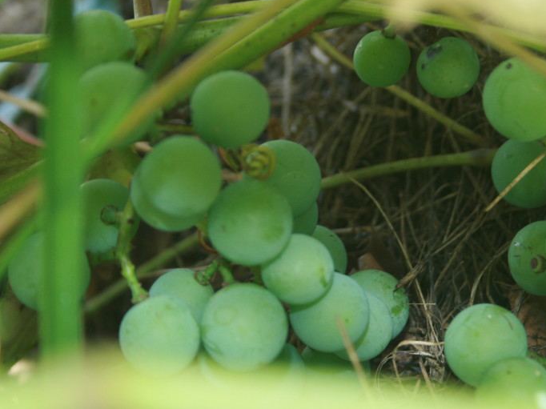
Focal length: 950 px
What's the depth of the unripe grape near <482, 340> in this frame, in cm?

~15.0 cm

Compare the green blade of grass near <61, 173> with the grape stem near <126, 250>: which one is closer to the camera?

the green blade of grass

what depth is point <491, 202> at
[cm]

~19.4 cm

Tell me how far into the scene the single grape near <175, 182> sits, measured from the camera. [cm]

~13.5 cm

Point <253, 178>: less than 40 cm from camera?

yes

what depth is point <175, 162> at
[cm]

~13.5 cm

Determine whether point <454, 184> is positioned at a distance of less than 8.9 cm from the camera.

no

